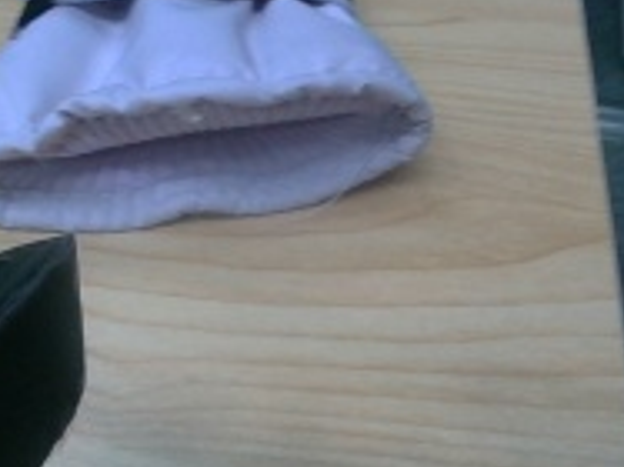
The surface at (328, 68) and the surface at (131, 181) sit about 5.3 cm from each other.
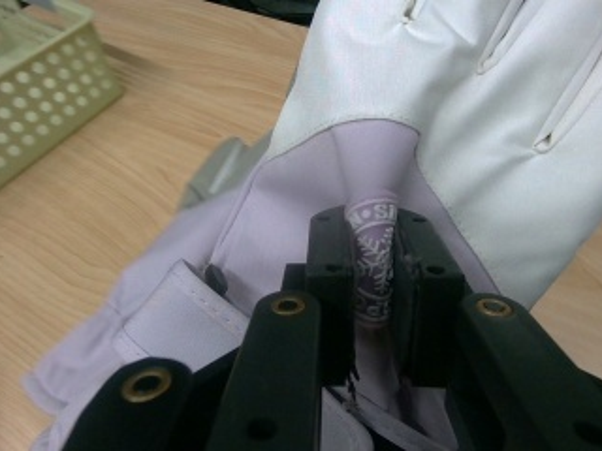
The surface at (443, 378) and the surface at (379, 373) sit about 1.6 cm from each other.
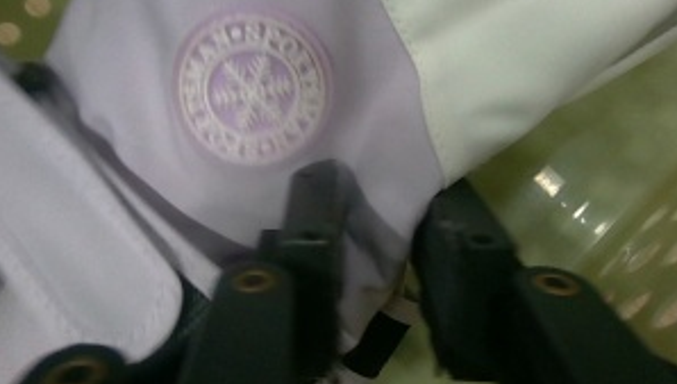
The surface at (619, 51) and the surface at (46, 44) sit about 19.0 cm from each other.
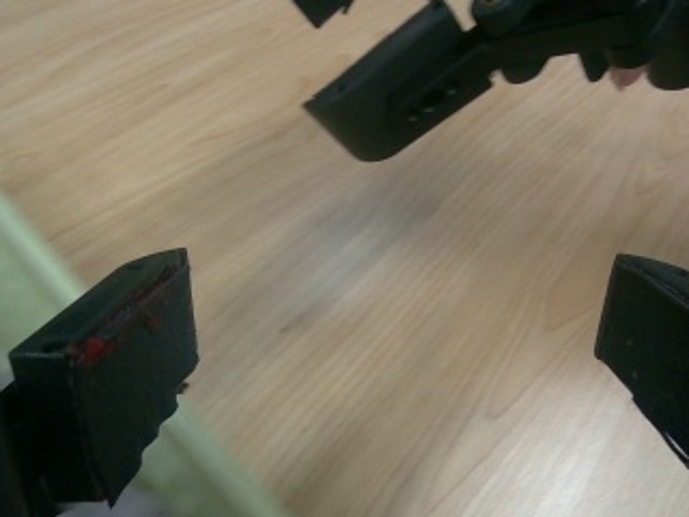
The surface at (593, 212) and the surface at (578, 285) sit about 5.8 cm from each other.
